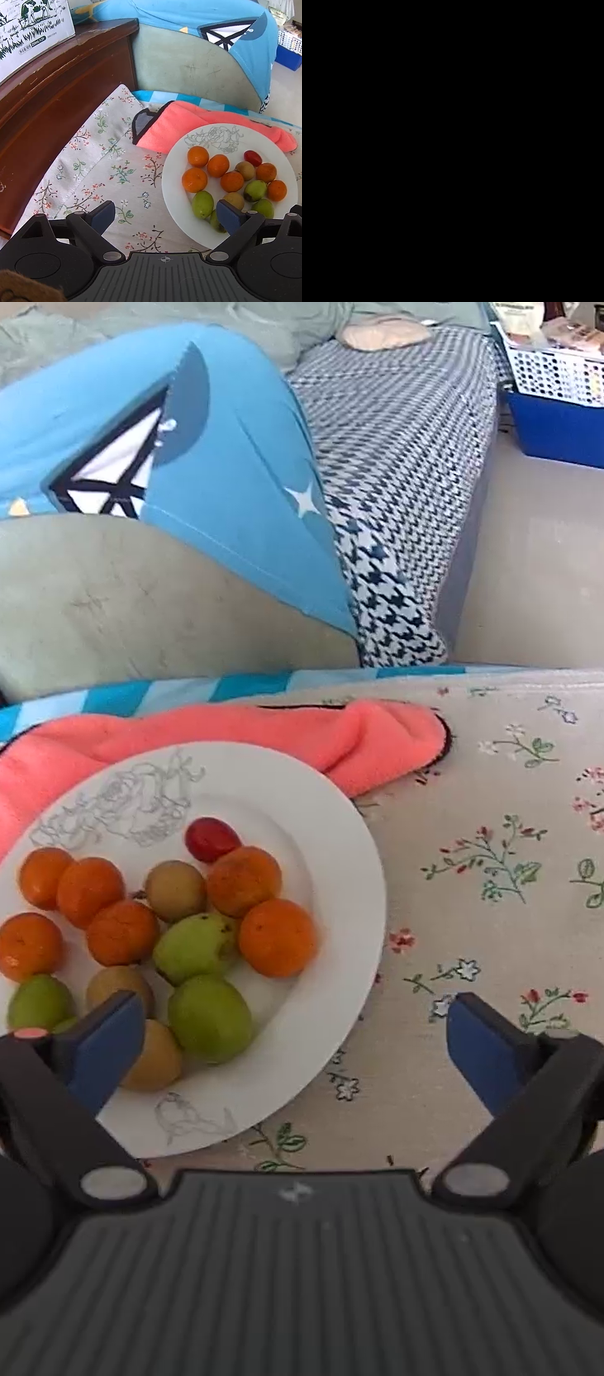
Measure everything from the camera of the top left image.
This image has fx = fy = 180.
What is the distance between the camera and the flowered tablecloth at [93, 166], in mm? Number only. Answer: 301
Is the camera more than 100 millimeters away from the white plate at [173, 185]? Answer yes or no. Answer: yes
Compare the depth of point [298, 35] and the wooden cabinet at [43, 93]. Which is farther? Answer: point [298, 35]
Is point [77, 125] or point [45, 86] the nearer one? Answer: point [45, 86]
